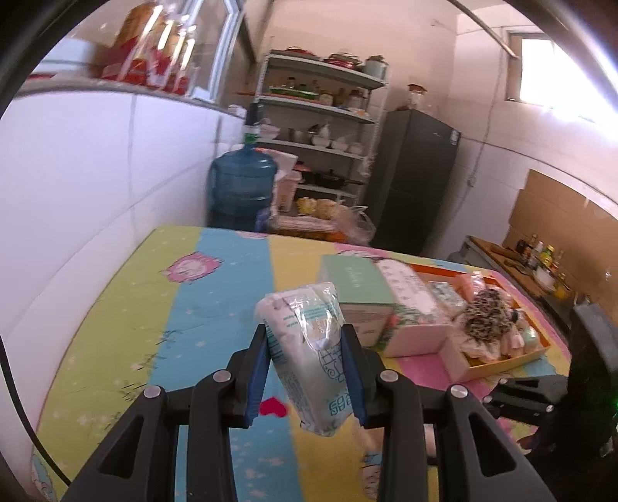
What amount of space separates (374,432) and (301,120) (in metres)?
2.200

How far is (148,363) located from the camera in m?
0.176

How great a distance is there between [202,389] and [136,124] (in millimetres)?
394

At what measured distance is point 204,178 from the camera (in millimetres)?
746

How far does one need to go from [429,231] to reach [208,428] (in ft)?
7.598

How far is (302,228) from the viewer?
3.240 ft

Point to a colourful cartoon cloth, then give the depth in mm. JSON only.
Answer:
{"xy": [162, 305], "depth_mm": 244}

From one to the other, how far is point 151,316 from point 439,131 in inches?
83.45

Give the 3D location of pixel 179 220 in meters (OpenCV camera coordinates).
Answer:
(-0.334, -0.130, 0.549)

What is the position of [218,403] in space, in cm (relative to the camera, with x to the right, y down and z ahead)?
(-2.8, 4.2, 6.2)

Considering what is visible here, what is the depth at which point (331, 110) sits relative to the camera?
154.1cm

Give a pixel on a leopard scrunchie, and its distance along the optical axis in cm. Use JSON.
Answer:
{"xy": [489, 313], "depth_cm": 26.2}

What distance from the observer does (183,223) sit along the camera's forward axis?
59.3 cm

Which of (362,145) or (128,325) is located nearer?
(128,325)

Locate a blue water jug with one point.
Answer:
[241, 189]

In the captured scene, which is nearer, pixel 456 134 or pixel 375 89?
pixel 456 134

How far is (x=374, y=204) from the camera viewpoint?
1.998 m

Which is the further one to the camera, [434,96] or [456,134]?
[434,96]

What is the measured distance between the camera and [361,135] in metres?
1.904

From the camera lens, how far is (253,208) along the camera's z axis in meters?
0.898
